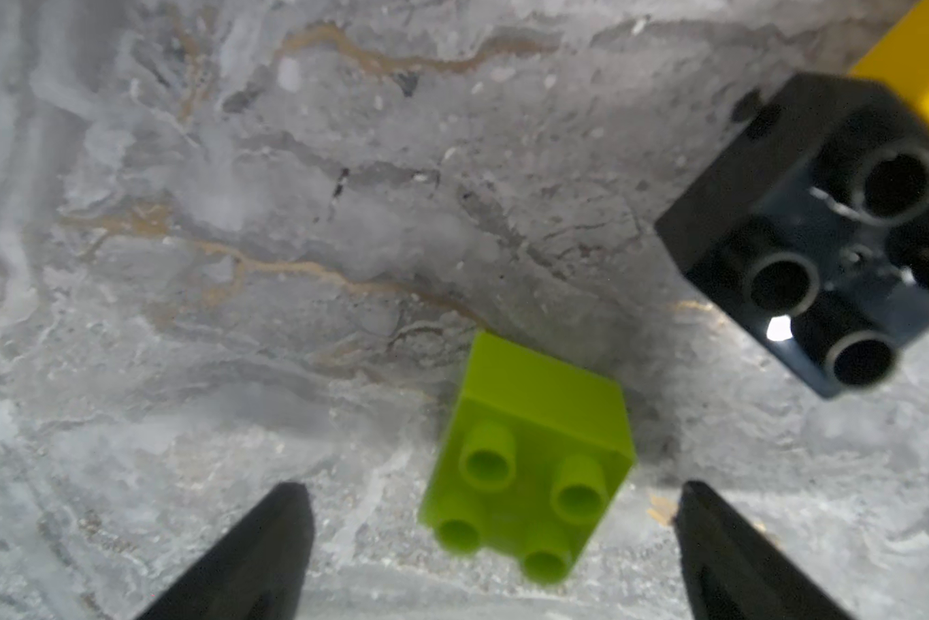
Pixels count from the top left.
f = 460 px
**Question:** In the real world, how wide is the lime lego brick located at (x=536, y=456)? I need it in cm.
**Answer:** 2.9

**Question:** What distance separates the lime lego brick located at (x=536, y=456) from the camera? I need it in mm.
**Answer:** 78

